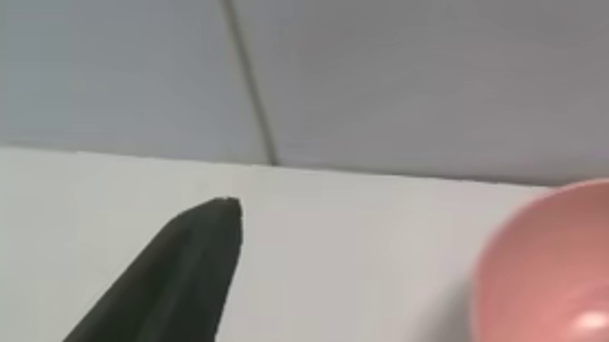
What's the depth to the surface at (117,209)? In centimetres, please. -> About 47.3 centimetres
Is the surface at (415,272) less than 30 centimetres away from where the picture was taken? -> No
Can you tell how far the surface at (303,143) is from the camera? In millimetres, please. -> About 454 millimetres
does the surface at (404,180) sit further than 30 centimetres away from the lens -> Yes
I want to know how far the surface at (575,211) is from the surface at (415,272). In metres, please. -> About 0.103 metres
